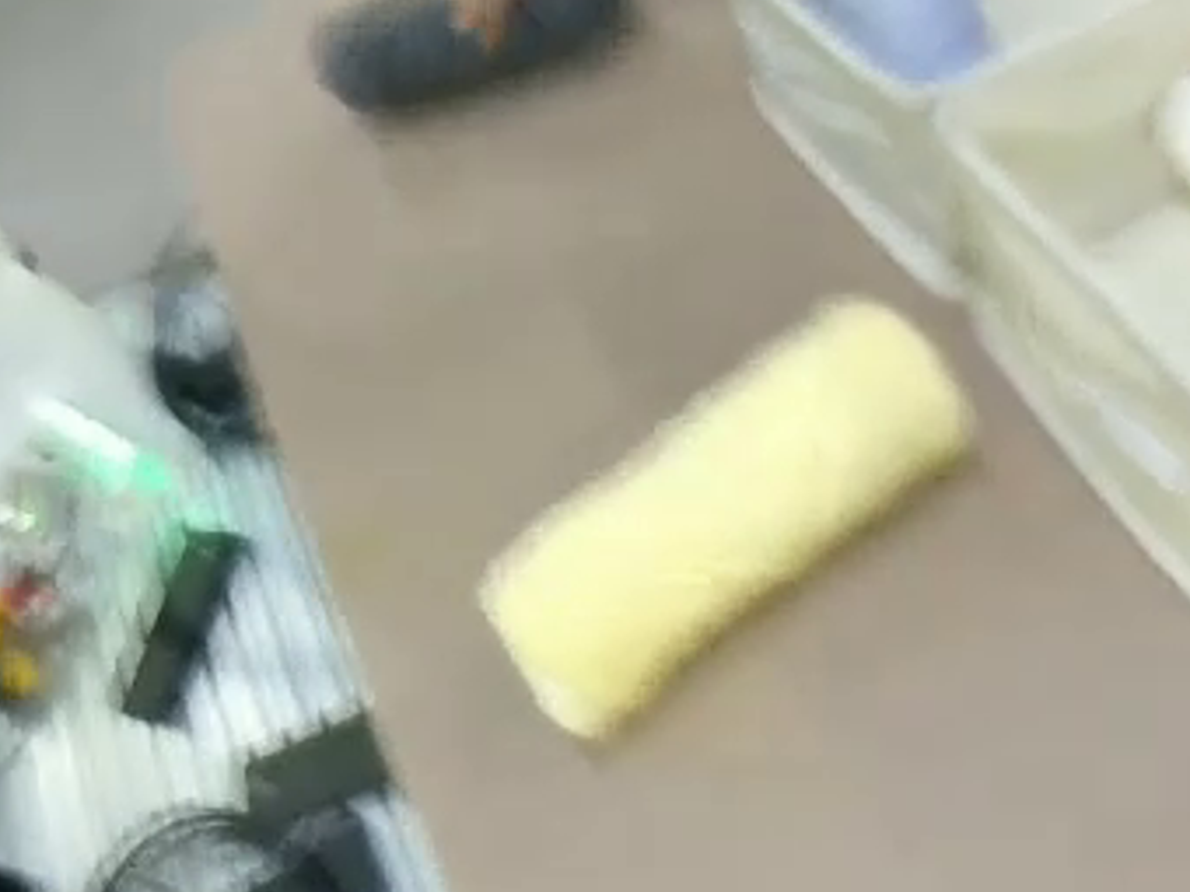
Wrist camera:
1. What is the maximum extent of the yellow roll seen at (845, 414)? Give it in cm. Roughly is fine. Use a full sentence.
Tip to tip, the yellow roll seen at (845, 414) measures about 22 cm.
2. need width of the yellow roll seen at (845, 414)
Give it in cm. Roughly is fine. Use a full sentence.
The yellow roll seen at (845, 414) has a width of 8 cm.
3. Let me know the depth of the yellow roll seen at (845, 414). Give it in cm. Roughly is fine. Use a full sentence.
The z-distance from the camera to the yellow roll seen at (845, 414) is 52 cm.
